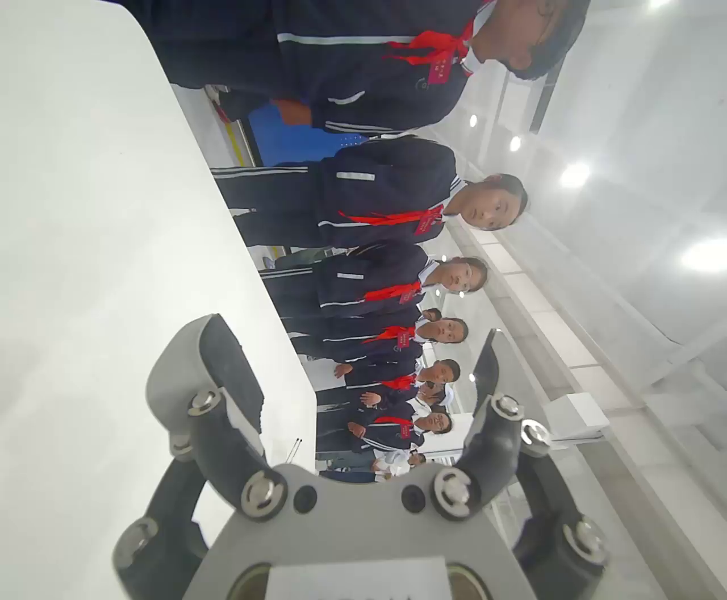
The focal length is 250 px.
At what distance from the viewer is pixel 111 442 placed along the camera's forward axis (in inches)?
7.90

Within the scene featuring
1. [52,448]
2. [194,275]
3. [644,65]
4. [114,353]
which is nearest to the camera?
[52,448]

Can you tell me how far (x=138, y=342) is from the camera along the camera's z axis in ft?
0.755

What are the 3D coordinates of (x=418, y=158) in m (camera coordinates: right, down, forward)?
(0.209, -0.442, 0.790)

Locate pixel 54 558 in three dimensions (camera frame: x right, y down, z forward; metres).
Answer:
(-0.189, 0.164, 0.160)

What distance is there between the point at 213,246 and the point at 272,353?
0.318 meters

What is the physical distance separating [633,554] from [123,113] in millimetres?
3973

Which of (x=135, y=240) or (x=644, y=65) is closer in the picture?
(x=135, y=240)

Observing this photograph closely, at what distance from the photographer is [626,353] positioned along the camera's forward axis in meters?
2.323

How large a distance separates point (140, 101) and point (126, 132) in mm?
47

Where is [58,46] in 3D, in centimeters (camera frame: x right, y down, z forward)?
(-20.5, -17.7, 17.7)

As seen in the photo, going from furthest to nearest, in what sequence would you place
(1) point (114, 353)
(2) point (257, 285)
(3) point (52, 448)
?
(2) point (257, 285) → (1) point (114, 353) → (3) point (52, 448)

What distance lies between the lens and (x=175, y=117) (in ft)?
0.980

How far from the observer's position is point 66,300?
17.2cm

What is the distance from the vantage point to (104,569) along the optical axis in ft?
0.627

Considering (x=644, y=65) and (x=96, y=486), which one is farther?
(x=644, y=65)

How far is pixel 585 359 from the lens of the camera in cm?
258.4

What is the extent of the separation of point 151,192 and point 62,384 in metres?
0.186

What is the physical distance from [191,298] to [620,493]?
11.862ft

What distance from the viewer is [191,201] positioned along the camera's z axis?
319mm

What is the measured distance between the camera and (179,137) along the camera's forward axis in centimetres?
30.5

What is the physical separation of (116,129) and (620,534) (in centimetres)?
393.8

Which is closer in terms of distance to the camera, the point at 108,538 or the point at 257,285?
the point at 108,538
